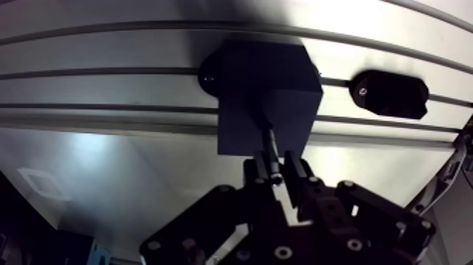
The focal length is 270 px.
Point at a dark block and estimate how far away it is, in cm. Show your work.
Location: (269, 92)
Edge pixels: (219, 97), (320, 99)
Span in the image = √((320 - 219)² + (99 - 97)²) = 101 px
Real span ≈ 7.3 cm
Depth = focal length × real span / span in the image = 270 × 7.3 / 101 = 19.5 cm
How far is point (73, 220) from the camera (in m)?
0.523
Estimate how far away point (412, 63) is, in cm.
22.7
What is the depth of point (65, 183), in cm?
40.6
